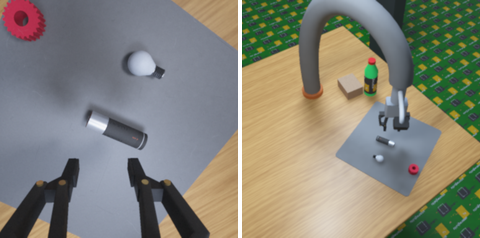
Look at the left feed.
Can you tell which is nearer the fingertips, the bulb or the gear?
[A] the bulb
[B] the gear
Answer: A
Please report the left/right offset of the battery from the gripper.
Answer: Right 1.5cm.
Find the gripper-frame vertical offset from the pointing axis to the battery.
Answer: Up 0.6cm.
